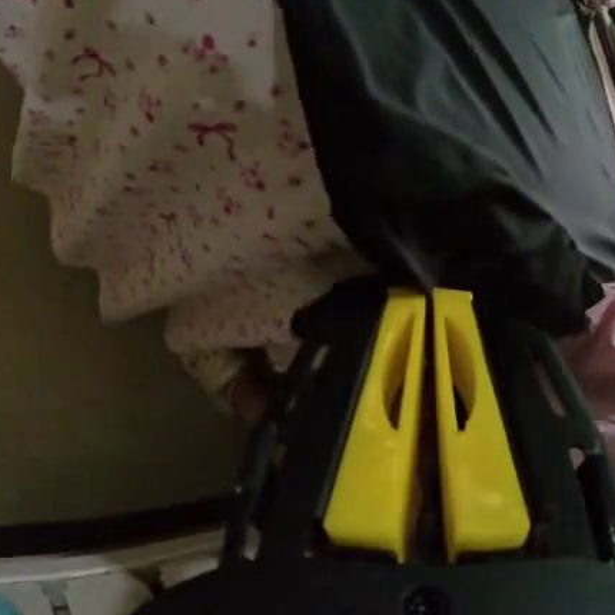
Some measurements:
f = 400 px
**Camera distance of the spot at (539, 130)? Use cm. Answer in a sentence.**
The distance from the camera to the spot at (539, 130) is 27.7 cm.

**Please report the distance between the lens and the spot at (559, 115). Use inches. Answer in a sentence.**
Relative to the camera, the spot at (559, 115) sits at a depth of 13.1 in.

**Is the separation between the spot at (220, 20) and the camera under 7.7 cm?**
nope

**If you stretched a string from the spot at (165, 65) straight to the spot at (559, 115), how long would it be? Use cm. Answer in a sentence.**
The spot at (559, 115) lies at a distance from the spot at (165, 65) of about 37.5 cm.

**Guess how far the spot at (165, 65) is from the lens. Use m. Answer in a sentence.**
The spot at (165, 65) appears at a camera distance of 0.187 m.

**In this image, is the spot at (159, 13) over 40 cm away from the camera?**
nope

